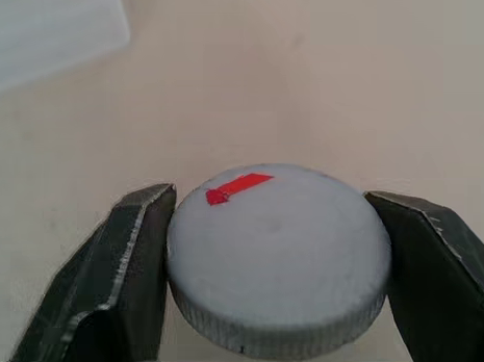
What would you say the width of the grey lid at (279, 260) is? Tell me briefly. 4.3 centimetres
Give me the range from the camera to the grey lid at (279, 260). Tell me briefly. Somewhere near 7.8 centimetres.
